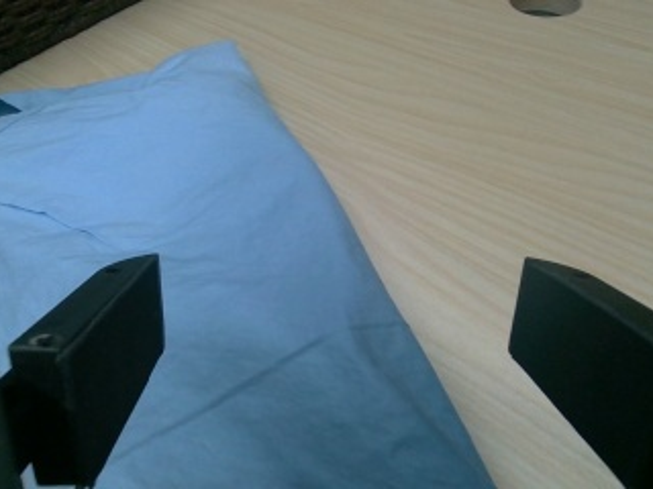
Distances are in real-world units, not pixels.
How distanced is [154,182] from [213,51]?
0.449ft

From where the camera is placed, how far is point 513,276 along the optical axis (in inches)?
7.78

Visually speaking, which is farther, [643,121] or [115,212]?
[643,121]

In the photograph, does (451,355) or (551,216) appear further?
(551,216)

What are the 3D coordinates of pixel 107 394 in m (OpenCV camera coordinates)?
(-0.036, 0.025, 0.070)

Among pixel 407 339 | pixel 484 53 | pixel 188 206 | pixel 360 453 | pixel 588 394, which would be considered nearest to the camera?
pixel 588 394

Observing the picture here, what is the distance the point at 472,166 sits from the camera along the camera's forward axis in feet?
0.786

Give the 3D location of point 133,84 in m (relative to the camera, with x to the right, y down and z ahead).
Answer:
(-0.132, -0.110, 0.294)

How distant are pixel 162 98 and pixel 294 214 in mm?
108

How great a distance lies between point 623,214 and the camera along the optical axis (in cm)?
21.5

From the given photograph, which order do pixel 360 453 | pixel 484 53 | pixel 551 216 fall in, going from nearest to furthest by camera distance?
1. pixel 360 453
2. pixel 551 216
3. pixel 484 53

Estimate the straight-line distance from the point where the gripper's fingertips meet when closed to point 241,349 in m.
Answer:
0.059

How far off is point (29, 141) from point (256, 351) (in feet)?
0.546

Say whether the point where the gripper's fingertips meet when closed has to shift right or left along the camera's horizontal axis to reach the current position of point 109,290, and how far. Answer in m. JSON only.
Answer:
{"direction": "left", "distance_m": 0.039}

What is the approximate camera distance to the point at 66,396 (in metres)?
0.059

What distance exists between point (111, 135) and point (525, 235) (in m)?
0.205

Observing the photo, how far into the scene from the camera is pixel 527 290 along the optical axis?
0.094m

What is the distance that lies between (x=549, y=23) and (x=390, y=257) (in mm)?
238

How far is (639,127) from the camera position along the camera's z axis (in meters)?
0.252

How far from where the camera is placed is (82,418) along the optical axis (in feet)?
0.204

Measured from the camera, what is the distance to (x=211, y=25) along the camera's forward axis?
354mm

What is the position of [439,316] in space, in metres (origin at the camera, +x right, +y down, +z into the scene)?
(0.046, 0.030, 0.187)

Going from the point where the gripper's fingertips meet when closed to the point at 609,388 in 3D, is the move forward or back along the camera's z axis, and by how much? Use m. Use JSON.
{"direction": "back", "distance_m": 0.038}

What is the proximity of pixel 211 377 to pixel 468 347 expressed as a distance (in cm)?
10.0

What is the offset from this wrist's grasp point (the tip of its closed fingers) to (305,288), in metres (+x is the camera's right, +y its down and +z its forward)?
(-0.009, 0.010, 0.053)

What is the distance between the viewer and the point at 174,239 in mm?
183

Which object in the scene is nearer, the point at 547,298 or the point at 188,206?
the point at 547,298
